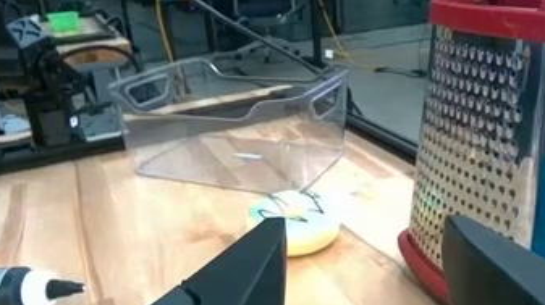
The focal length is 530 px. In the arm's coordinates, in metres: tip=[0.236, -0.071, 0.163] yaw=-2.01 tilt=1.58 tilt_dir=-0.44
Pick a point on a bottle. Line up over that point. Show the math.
Bottle: pixel (7, 291)
Where the gripper would land: below the image
Gap right in the image ≈ -0.249 m
Gap up in the image ≈ 0.215 m
Image right, in the arm's axes = (cos(yaw), sin(yaw)) = (cos(-2.01), sin(-2.01)) = (-0.425, -0.905)
Image up, in the arm's axes = (-sin(yaw), cos(yaw)) = (0.905, -0.425)
Move = gap right × image right + gap up × image up = -0.249 × (-0.425, -0.905) + 0.215 × (0.905, -0.425) = (0.300, 0.134) m
Goal = tip + move = (0.236, -0.071) + (0.300, 0.134) = (0.536, 0.063) m
Distance to move = √(0.300² + 0.134²) = 0.329 m
Already lined up (within 0.02 m)? 0.329 ≥ 0.02, so no
